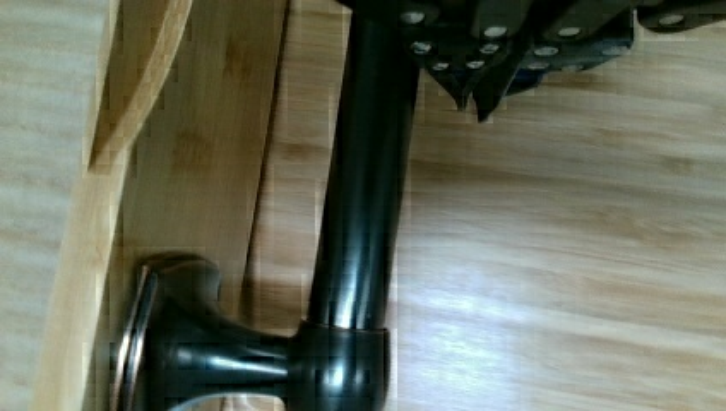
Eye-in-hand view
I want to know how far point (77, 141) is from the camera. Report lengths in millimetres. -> 227
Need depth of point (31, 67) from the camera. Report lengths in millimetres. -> 232
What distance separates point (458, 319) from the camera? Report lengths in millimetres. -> 210
